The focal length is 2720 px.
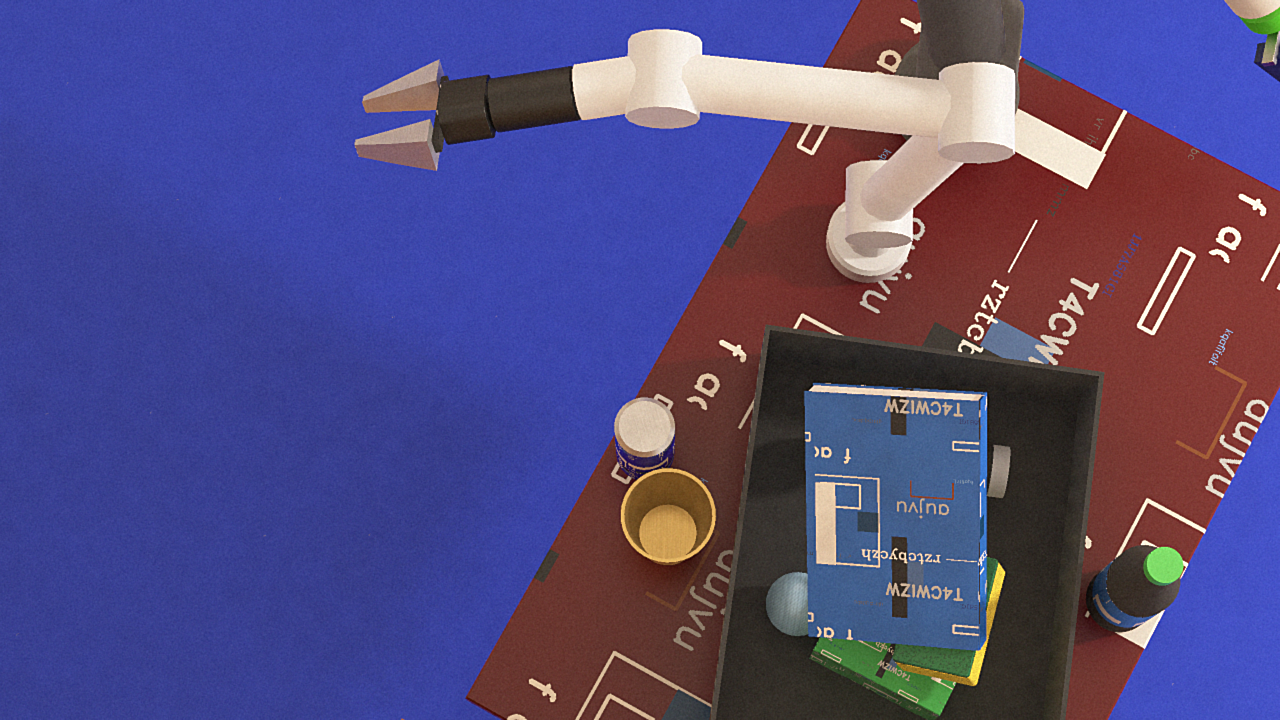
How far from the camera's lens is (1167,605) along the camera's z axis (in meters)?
2.323

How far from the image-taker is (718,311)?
252.5 cm

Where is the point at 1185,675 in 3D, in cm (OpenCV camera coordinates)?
(61.9, 35.8, 308.8)

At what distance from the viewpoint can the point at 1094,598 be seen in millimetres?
2419

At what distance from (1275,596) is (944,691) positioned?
86.5 cm

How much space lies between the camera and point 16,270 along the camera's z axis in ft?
10.487

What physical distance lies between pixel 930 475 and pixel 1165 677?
35.69 inches

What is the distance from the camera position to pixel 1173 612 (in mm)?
3103

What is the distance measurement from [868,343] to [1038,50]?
96.1 centimetres

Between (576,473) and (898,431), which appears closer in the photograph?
(898,431)

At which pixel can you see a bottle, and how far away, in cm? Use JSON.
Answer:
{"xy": [1134, 587], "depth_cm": 229.8}

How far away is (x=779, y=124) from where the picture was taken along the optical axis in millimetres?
3227

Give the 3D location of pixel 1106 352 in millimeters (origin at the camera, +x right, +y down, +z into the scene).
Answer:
(431, -7, 2514)

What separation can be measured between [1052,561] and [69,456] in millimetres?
1240

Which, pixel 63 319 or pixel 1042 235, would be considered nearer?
pixel 1042 235

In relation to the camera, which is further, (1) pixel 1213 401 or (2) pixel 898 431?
(1) pixel 1213 401

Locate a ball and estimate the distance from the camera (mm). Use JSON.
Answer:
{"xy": [789, 604], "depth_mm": 2409}

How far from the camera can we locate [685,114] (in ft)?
7.115

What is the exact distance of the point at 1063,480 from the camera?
2486 mm
